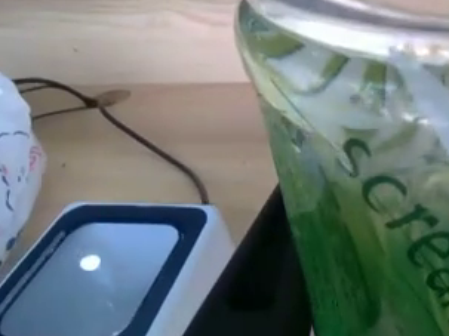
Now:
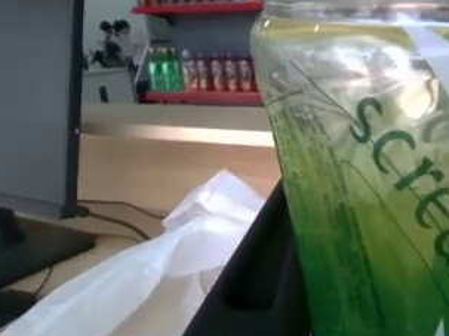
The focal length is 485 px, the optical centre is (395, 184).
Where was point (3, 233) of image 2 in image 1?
out of view
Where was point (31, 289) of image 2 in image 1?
out of view
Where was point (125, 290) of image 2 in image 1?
out of view
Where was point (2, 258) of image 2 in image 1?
out of view
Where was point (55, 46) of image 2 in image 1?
out of view
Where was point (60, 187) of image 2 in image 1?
out of view
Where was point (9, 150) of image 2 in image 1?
out of view
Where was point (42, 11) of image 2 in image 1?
out of view
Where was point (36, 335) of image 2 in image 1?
out of view
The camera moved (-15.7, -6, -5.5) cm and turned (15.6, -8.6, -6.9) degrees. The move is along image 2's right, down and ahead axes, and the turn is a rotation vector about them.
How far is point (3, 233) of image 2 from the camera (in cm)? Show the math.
Same point in image 1: out of view, so can't triangulate
Depth ≈ 62.6 cm
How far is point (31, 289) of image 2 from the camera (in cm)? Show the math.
Same point in image 1: out of view, so can't triangulate
Depth ≈ 55.1 cm
